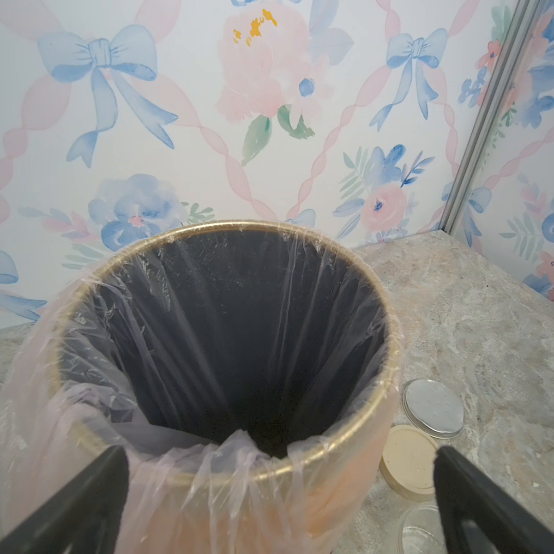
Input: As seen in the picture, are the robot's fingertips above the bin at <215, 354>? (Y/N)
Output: N
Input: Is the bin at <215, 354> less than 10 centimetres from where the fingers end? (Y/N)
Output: N
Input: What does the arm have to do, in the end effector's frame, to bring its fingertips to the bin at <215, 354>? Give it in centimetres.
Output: left 7.4 centimetres; down 11.9 centimetres; forward 19.2 centimetres
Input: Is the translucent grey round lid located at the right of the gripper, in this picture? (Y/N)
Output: Y
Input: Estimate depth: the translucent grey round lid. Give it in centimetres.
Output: around 44.9 centimetres
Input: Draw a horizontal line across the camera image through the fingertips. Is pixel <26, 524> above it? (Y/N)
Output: N
